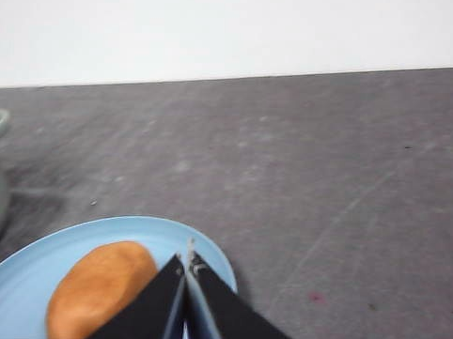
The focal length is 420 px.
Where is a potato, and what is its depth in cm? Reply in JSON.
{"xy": [100, 290], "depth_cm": 25.8}
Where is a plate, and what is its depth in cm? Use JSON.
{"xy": [11, 297], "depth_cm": 33.1}
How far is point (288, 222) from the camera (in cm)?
38.6
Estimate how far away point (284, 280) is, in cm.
32.5
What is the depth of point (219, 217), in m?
0.406
